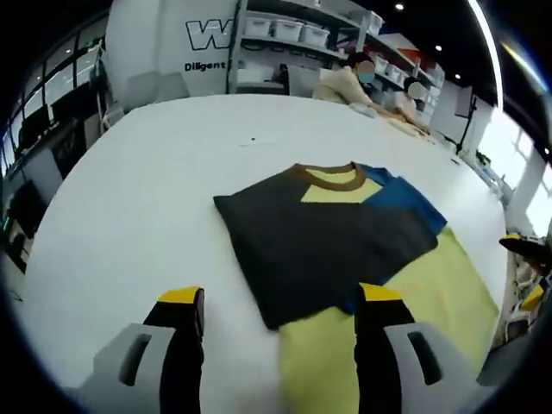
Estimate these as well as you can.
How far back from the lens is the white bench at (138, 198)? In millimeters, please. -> 193 millimeters.
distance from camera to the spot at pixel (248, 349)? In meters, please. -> 0.103 meters.
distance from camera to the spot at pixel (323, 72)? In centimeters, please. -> 174.7 centimeters.
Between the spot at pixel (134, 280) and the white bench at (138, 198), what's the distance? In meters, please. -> 0.121 meters.
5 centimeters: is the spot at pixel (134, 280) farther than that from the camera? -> Yes.
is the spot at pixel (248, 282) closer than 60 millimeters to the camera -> No.
